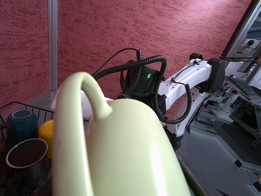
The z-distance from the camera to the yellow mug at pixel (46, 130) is 324mm.
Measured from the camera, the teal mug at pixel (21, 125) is 315mm away.
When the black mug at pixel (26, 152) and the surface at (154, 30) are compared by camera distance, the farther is the surface at (154, 30).
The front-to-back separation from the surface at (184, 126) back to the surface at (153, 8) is 157mm.
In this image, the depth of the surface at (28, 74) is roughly 563mm.
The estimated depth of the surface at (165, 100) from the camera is 279mm.
